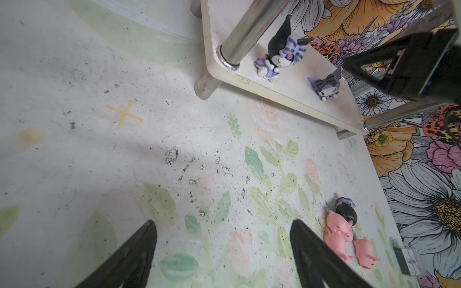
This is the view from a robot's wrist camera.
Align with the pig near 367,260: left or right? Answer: Right.
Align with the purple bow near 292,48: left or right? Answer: Right.
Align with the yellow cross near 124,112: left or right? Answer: Left.
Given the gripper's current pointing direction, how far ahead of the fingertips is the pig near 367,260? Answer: 10.9 cm.
